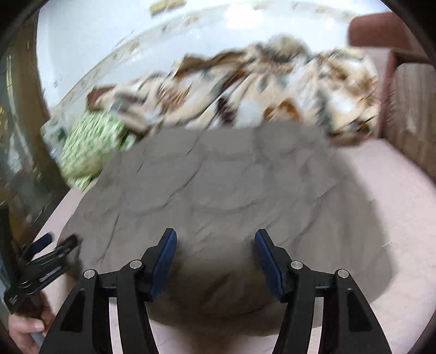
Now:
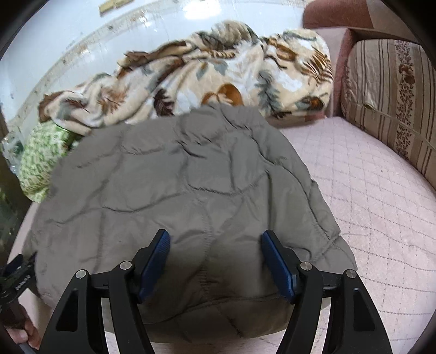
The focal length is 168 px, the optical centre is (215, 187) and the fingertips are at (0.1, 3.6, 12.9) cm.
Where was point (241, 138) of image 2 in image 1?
[313, 155]
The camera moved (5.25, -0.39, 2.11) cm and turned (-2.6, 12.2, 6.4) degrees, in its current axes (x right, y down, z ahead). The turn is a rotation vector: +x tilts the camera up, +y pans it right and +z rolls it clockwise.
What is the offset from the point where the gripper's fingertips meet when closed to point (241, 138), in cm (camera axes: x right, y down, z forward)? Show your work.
Match in image 1: (313, 155)
Lens distortion: too large to triangulate
Estimated depth ≈ 20.8 cm
Right of the camera ≈ 3.4 cm
Down from the camera ≈ -6.4 cm
From the fingertips = (right, down, depth) - fingertips = (3.4, -6.4, 20.8) - (0.1, 3.6, 12.9) = (3.3, -10.0, 7.9) cm
Between the fingers? no
